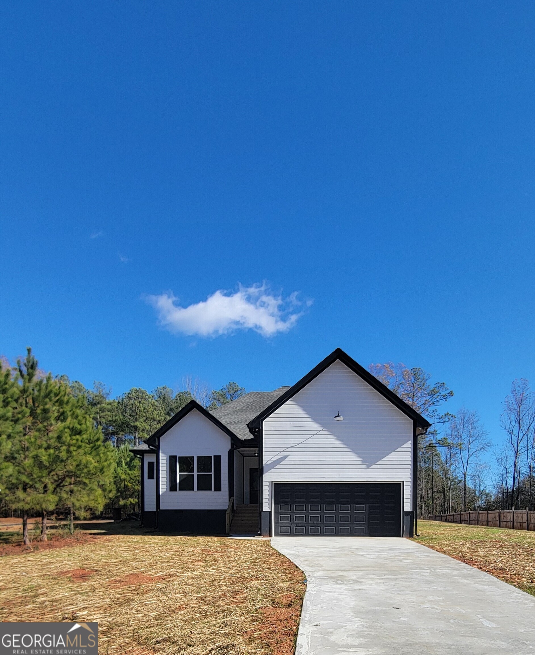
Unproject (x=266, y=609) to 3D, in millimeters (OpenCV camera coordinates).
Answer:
(-15, 4218, 7109)

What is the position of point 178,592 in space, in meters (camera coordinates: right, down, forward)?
(-1.56, 4.63, 8.31)

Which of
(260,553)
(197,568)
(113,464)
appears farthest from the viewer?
(113,464)

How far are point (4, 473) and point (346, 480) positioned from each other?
438 inches

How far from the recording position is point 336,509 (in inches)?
685

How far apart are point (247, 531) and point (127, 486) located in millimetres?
10443

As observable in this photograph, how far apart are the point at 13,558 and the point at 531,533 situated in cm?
1933

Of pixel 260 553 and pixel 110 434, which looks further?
pixel 110 434

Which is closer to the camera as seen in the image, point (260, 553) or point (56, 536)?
point (260, 553)

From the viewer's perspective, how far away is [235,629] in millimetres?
6133

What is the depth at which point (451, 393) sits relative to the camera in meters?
37.8

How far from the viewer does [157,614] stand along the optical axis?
6918 millimetres

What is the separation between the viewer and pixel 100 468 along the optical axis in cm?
1692

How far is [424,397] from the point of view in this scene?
38.4 metres

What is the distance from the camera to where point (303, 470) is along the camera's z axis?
1742cm

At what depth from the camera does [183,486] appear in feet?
63.6

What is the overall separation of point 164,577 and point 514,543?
12.0 m

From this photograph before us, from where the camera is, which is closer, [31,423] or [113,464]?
[31,423]

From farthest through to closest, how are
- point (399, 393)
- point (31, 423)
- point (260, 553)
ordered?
point (399, 393)
point (31, 423)
point (260, 553)

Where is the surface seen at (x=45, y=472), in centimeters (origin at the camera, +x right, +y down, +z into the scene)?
(-702, 458, 1500)

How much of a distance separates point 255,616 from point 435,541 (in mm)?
11439

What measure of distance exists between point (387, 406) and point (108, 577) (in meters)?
11.2

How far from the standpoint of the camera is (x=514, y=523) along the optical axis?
77.6 feet
